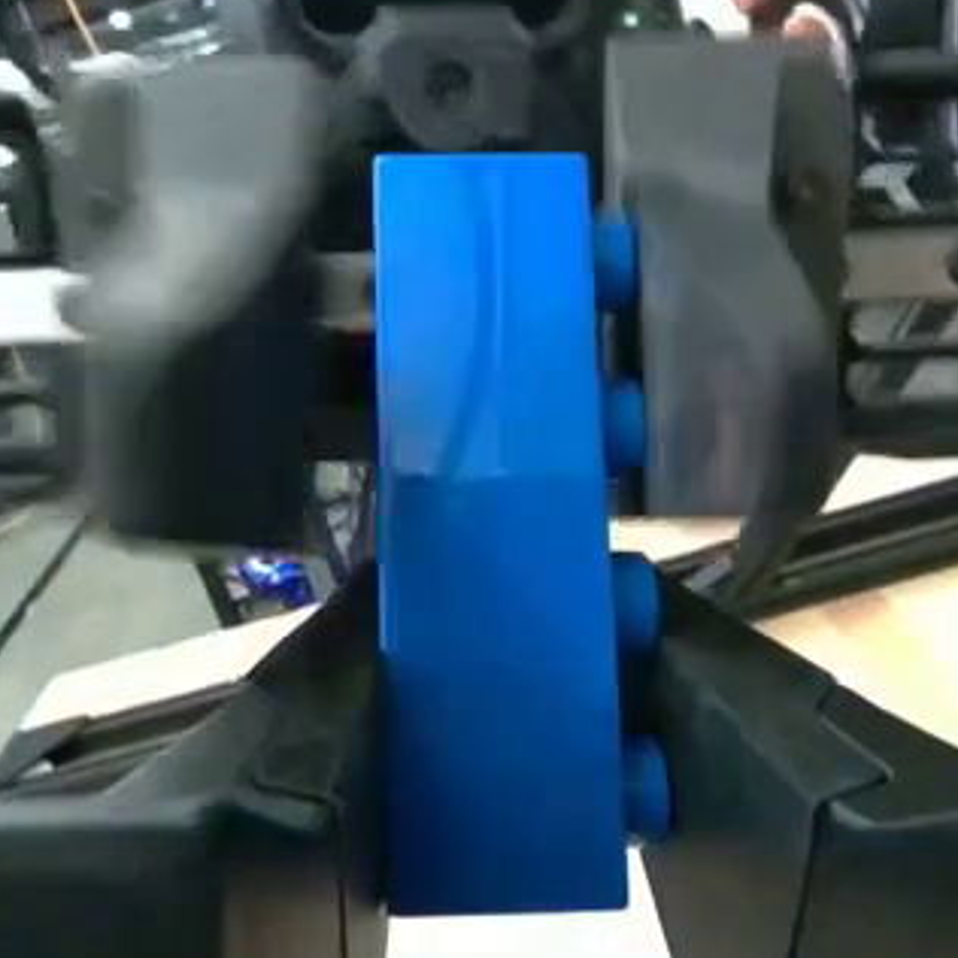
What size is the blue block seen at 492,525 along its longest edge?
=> 6.6 centimetres
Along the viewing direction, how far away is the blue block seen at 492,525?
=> 8.4 centimetres
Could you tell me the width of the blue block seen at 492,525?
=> 2.0 centimetres
